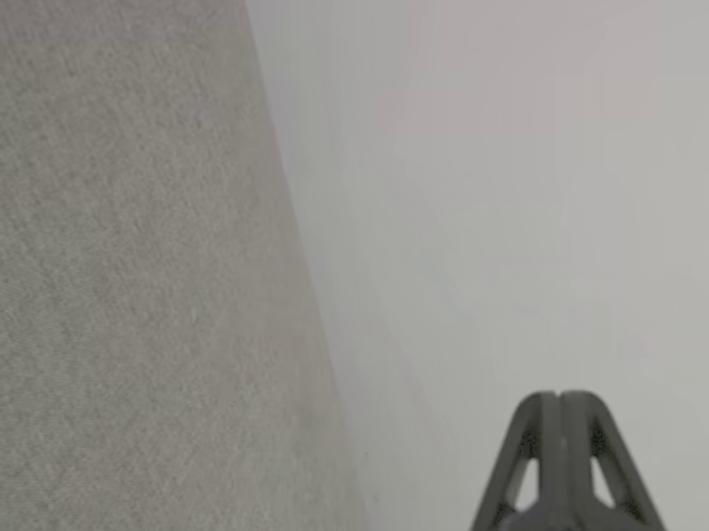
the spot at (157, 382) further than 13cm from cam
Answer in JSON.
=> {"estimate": true}
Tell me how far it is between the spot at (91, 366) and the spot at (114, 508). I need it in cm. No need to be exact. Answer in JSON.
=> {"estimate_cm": 4}
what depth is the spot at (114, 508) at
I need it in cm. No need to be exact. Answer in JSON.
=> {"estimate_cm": 24}
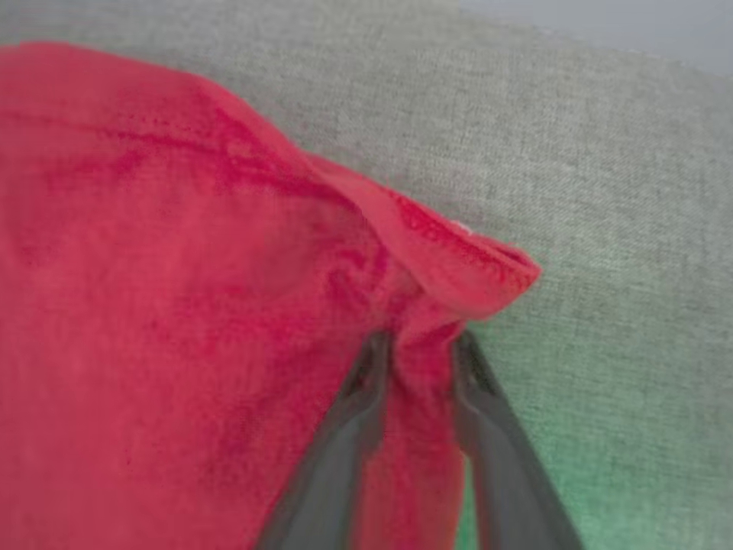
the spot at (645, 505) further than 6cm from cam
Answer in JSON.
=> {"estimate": true}
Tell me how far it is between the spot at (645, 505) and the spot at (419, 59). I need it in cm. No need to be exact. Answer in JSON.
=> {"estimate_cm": 16}
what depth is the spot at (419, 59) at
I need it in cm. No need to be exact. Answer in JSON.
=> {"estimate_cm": 13}
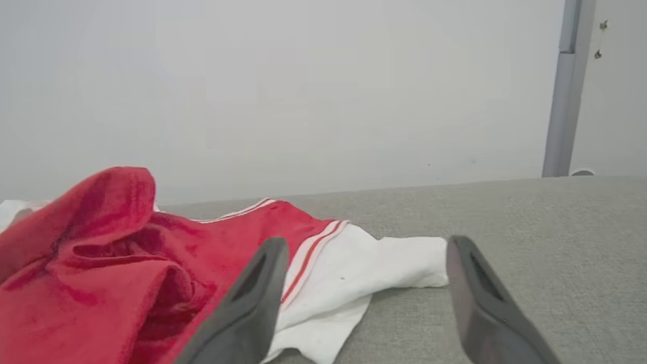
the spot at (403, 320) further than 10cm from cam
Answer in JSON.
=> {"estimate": true}
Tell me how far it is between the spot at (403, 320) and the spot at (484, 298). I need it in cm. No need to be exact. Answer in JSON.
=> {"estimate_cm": 17}
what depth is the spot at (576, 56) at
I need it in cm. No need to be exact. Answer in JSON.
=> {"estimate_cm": 52}
